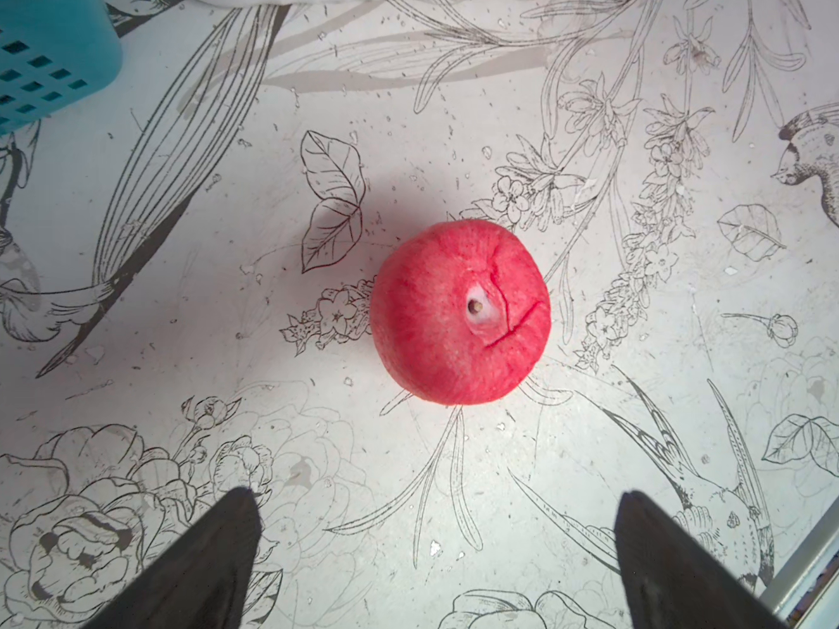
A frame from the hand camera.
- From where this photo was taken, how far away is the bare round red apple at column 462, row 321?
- 152 millimeters
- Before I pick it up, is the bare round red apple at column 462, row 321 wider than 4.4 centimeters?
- yes
